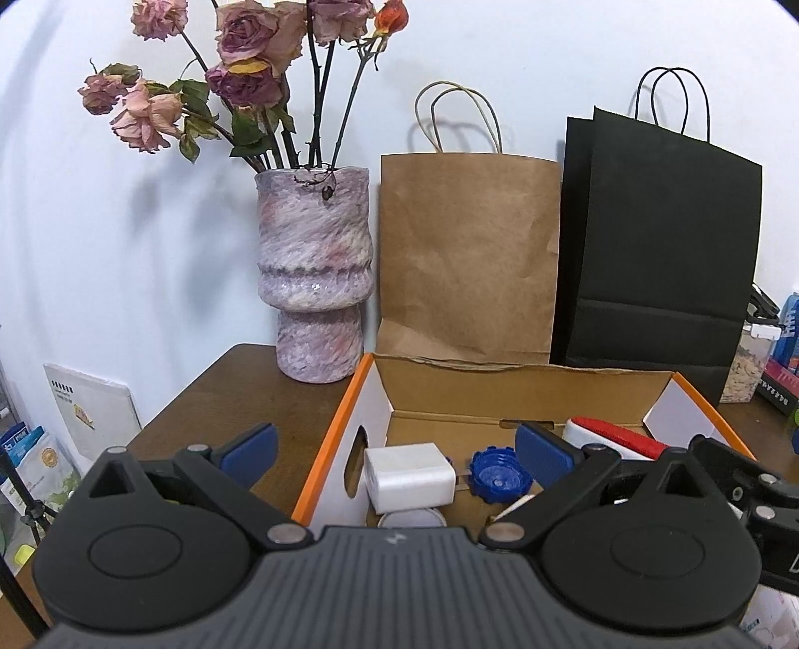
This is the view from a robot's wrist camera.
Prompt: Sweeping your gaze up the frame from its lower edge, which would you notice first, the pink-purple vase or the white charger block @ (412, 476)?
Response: the white charger block

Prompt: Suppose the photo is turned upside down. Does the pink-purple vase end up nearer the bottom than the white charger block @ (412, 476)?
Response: yes

